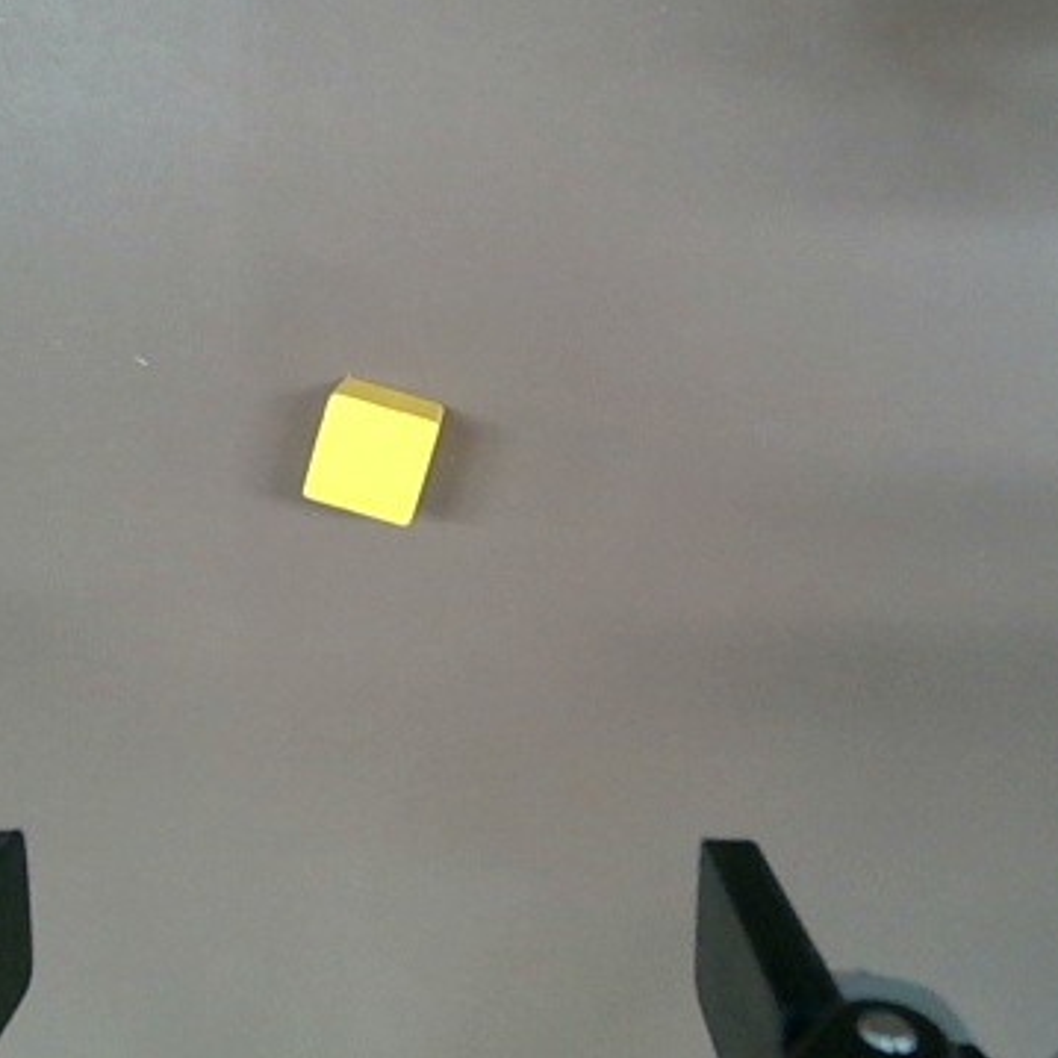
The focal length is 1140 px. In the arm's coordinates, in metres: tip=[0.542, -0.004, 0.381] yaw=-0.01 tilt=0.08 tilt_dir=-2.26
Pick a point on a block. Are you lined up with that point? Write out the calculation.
Block: pixel (375, 455)
Spot straight below the gripper: (460, 432)
Error right in the picture ≈ -0.035 m
Error up in the picture ≈ -0.001 m
Picture right, in the arm's axes = (cos(yaw), sin(yaw)) = (cos(-0.01), sin(-0.01)) = (1.000, -0.010)
Picture up, in the arm's axes = (-sin(yaw), cos(yaw)) = (0.010, 1.000)
Move = error right × picture right + error up × picture up = -0.035 × (1.000, -0.010) + (-0.001) × (0.010, 1.000) = (-0.035, -0.001) m
New position = tip + move = (0.542, -0.004) + (-0.035, -0.001) = (0.507, -0.005) m
Length of the move = √((-0.035)² + (-0.001)²) = 0.035 m
Lined up (within 0.02 m)? 0.035 ≥ 0.02, so no
